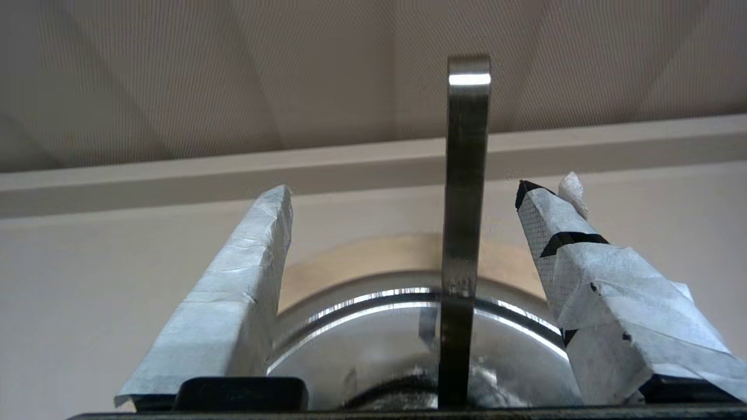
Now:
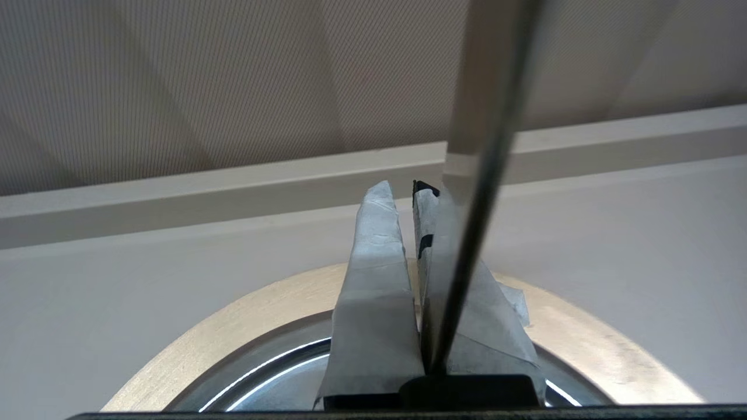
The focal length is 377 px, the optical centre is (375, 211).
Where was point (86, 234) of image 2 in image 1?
[177, 199]
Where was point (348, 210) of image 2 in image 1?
[398, 189]
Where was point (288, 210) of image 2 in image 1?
[347, 187]
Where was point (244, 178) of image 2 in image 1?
[314, 156]
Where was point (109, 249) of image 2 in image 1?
[195, 213]
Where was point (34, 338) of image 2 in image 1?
[139, 278]
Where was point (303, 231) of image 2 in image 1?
[359, 206]
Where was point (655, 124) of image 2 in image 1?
[678, 124]
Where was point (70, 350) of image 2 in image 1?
[167, 290]
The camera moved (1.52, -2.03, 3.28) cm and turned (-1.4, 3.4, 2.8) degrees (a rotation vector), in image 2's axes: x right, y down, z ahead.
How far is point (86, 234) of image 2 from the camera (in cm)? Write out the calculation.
Same point in image 1: (177, 199)
Lens distortion: small
Corrected for the turn = (177, 199) rotated by (1.4, -3.4, -2.8) degrees = (147, 200)
Parallax in x = 147 - 86 = 61 px
Pixels from centre = 147 - 375 = -228 px
Depth = (focal length · move right - pixels from centre · move ahead) / parallax = (377 · 1.52 - (-228) · 3.28) / 61 = (573.04 - (-747.84)) / 61 = 1320.88 / 61 = 21.7 cm
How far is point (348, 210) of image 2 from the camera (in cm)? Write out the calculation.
Same point in image 1: (398, 189)
Lens distortion: small
Corrected for the turn = (398, 189) rotated by (1.4, -3.4, -2.8) degrees = (374, 179)
Parallax in y = 179 - 210 = -31 px
Pixels from centre = 179 - 211 = -32 px
Depth = (focal length · move down - pixels from centre · move ahead) / parallax = (377 · (-2.03) - (-32) · 3.28) / (-31) = (-765.31 - (-104.96)) / (-31) = -660.35 / (-31) = 21.3 cm
